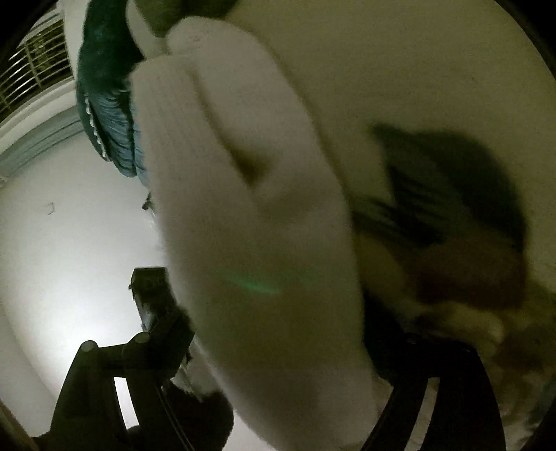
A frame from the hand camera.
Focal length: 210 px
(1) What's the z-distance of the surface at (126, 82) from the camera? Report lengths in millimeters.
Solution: around 244 mm
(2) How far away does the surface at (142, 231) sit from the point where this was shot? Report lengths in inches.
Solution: around 63.9 in
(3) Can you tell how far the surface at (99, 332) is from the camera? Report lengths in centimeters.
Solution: around 130.3 cm
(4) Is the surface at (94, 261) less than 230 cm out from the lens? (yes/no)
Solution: yes
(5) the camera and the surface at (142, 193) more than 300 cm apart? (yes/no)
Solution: no
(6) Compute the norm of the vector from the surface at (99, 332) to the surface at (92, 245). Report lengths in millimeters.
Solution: around 780 mm
